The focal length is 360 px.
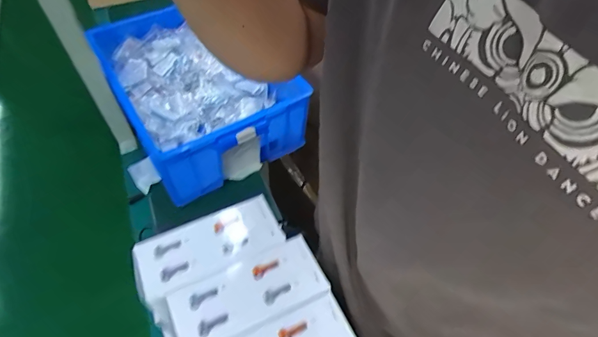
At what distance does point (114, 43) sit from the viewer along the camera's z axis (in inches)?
34.46

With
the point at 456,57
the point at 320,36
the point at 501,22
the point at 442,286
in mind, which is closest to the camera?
the point at 501,22

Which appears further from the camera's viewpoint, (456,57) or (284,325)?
(284,325)

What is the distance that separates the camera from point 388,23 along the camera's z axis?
0.778 feet

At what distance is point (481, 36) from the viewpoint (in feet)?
0.652

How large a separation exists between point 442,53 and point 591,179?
9.9 centimetres

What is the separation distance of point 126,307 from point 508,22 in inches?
60.84

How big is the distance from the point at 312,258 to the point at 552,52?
30.4 centimetres

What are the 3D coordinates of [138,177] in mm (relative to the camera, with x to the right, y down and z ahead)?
(-361, 19, 805)

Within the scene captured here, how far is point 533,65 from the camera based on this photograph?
180 mm

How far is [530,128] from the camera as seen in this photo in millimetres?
186

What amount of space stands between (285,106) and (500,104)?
0.566 metres

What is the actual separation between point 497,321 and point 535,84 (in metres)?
0.171

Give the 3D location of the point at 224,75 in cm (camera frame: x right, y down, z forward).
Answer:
(-19.4, -24.2, 93.6)

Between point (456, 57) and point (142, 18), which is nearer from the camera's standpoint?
point (456, 57)

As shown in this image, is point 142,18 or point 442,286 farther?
point 142,18

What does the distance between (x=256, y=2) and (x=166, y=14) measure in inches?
30.11

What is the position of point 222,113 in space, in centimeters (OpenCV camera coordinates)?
(-19.4, -13.9, 90.4)

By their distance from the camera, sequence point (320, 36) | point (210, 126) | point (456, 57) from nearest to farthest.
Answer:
point (456, 57) → point (320, 36) → point (210, 126)

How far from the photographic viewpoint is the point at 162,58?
3.005 feet

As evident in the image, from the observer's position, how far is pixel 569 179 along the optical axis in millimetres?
174

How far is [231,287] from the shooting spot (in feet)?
1.266

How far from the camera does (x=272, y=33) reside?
31.0 centimetres
